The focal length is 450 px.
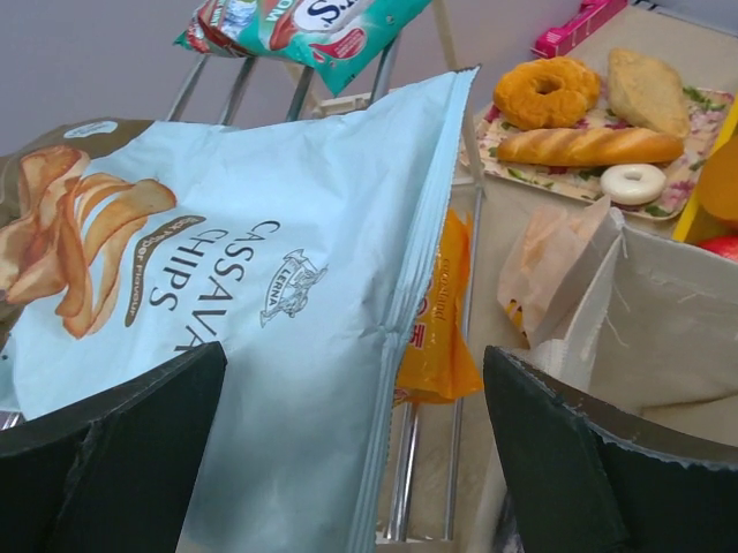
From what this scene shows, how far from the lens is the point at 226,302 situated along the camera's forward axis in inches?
5.92

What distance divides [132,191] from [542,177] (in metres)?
0.537

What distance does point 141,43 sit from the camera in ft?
1.417

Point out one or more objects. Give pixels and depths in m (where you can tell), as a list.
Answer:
- light blue chips packet [266, 278]: 0.149 m
- orange packet [444, 312]: 0.290 m
- thin peach-pink plastic bag [554, 259]

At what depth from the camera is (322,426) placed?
125 millimetres

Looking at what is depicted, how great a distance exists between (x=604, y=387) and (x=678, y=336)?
0.387 feet

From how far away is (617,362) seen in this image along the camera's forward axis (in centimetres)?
31.4

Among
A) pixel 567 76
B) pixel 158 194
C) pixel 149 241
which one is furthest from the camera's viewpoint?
pixel 567 76

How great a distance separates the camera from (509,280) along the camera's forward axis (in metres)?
0.515

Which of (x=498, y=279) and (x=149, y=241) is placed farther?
(x=498, y=279)

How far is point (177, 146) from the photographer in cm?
22.3

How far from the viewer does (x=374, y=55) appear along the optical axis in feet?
0.880

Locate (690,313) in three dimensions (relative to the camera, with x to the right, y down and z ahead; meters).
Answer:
(0.167, 0.018, 0.237)

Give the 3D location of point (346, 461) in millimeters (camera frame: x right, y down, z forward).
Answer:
(-8, 50, 125)

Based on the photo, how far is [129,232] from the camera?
0.185 metres

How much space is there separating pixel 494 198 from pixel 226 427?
0.560m

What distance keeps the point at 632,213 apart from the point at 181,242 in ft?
1.736

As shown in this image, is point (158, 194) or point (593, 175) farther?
point (593, 175)
